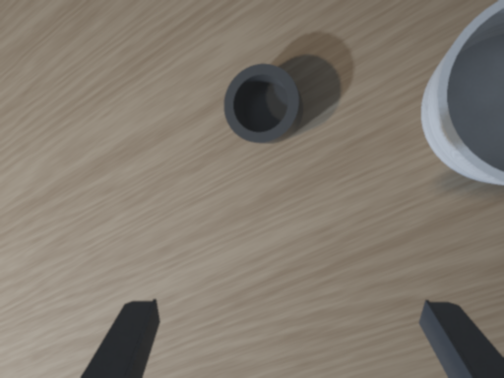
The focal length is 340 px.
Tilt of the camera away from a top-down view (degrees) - 18 degrees
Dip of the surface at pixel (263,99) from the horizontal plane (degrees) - 0 degrees
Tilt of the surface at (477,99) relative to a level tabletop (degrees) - 0 degrees
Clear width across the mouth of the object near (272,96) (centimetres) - 2 centimetres
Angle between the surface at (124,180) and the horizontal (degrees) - 0 degrees
